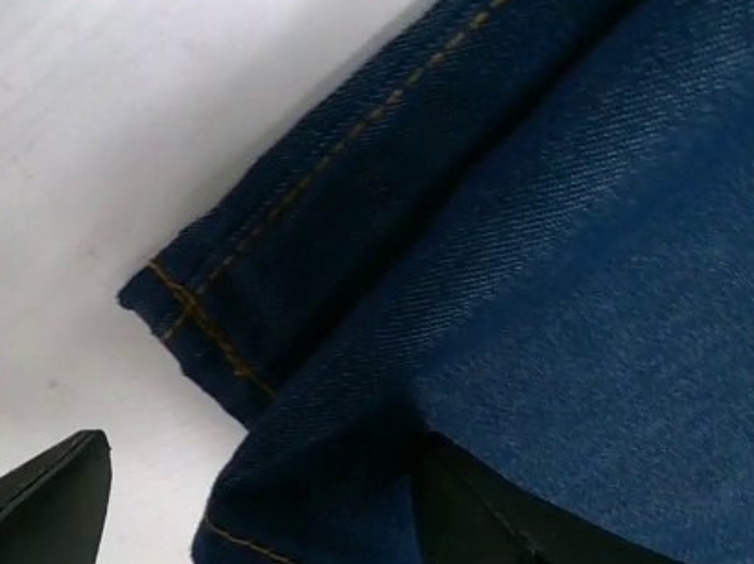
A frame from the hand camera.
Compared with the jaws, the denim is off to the right.
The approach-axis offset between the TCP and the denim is 0.6 inches.
